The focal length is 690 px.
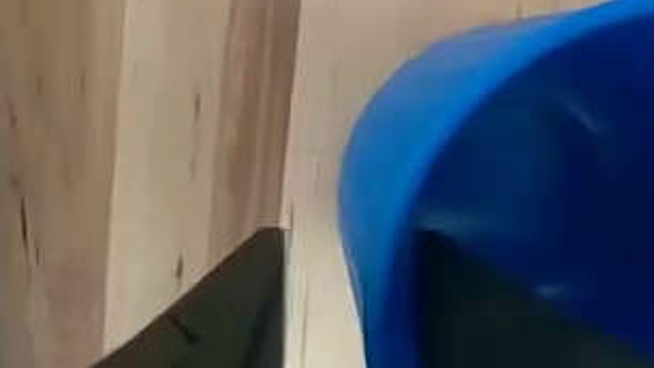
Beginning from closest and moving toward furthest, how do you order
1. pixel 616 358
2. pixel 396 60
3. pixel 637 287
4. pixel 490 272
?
pixel 616 358, pixel 490 272, pixel 637 287, pixel 396 60

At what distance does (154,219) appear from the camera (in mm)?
177

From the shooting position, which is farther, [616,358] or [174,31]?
[174,31]

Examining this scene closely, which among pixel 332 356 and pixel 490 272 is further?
pixel 332 356

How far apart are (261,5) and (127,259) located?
0.074 metres

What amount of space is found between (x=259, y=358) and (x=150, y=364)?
0.013 m

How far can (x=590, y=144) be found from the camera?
6.31 inches

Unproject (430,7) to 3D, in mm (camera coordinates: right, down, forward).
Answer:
(26, -44, 173)

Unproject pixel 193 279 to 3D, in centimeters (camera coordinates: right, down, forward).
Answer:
(-3.5, 2.5, 18.1)

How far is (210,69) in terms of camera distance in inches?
6.78

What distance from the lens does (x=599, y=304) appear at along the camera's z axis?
0.162m

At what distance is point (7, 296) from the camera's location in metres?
0.178

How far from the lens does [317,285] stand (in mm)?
183

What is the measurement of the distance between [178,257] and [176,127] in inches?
1.33

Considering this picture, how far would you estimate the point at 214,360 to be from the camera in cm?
6.6

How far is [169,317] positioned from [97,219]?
0.364ft

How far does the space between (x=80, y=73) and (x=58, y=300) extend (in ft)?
0.194

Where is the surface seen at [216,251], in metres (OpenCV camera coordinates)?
(-0.029, 0.017, 0.180)

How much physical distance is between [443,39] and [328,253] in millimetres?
62

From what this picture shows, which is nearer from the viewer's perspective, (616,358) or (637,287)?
(616,358)

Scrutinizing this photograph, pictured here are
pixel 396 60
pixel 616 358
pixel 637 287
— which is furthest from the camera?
pixel 396 60

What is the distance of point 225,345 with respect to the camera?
0.225 feet

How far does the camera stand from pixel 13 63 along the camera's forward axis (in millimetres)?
169
